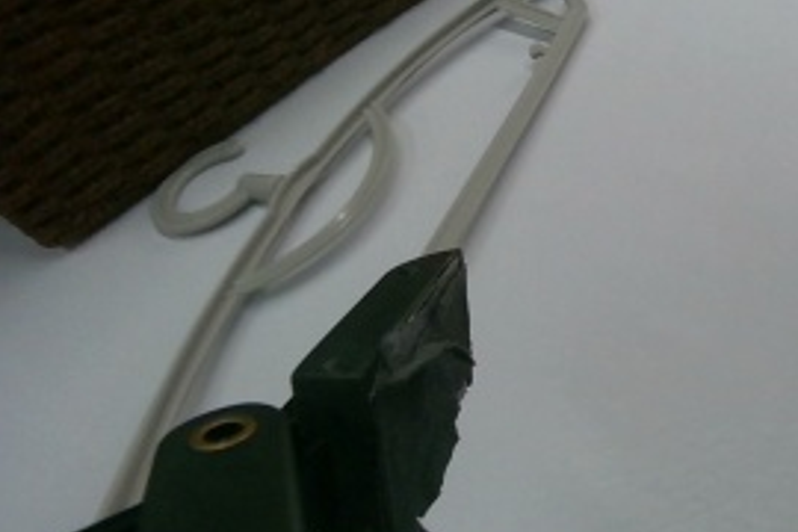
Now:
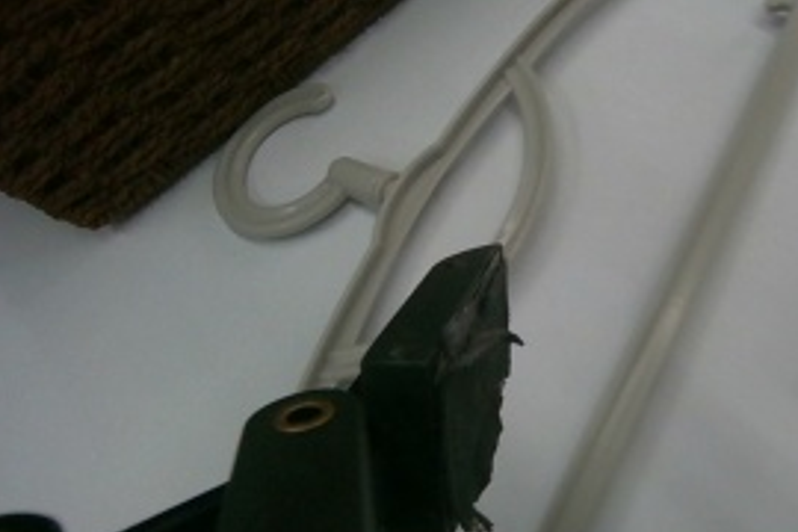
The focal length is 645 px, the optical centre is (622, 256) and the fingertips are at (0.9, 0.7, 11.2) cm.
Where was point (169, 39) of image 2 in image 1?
[126, 103]
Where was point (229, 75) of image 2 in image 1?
[166, 131]
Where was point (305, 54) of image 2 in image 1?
[223, 121]
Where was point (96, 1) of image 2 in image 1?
[79, 73]
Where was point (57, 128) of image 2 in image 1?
[39, 163]
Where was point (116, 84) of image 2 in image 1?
[85, 132]
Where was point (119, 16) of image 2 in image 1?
[93, 84]
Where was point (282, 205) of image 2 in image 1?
[201, 209]
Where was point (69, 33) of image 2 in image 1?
[58, 95]
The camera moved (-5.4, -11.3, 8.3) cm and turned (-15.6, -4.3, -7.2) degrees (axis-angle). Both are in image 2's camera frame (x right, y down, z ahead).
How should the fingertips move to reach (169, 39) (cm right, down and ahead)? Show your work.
In image 1: (126, 103)
Lens distortion: small
Corrected for the turn = (126, 103) rotated by (15.6, 4.3, 7.2) degrees = (181, -151)
Shift in y = -151 − 39 = -190 px
Pixels from centre = -151 − 256 = -407 px
Depth = (focal length × move down − pixels from centre × move ahead) ÷ shift = (645 × (-11.3) − (-407) × 8.3) ÷ (-190) = (-7288.5 − (-3378.1)) ÷ (-190) = -3910.4 ÷ (-190) = 20.6 cm
Right of the camera = (x − centre x) × depth ÷ focal length = (169 − 622) × 20.6 ÷ 645 = -14.5 cm
Down from the camera = (y − centre y) × depth ÷ focal length = (39 − 256) × 20.6 ÷ 645 = -6.9 cm
From the fingertips = (right, down, depth) − fingertips = (-14.5, -6.9, 20.6) − (0.9, 0.7, 11.2) = (-15.4, -7.6, 9.4) cm
Between the fingers? no
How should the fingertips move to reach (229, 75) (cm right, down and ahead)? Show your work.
In image 1: (166, 131)
Lens distortion: small
Corrected for the turn = (166, 131) rotated by (15.6, 4.3, 7.2) degrees = (223, -114)
Shift in y = -114 − 75 = -189 px
Pixels from centre = -114 − 256 = -370 px
Depth = (focal length × move down − pixels from centre × move ahead) ÷ shift = (645 × (-11.3) − (-370) × 8.3) ÷ (-189) = (-7288.5 − (-3071)) ÷ (-189) = -4217.5 ÷ (-189) = 22.3 cm
Right of the camera = (x − centre x) × depth ÷ focal length = (229 − 622) × 22.3 ÷ 645 = -13.6 cm
Down from the camera = (y − centre y) × depth ÷ focal length = (75 − 256) × 22.3 ÷ 645 = -6.3 cm
From the fingertips = (right, down, depth) − fingertips = (-13.6, -6.3, 22.3) − (0.9, 0.7, 11.2) = (-14.5, -7.0, 11.1) cm
Between the fingers? no
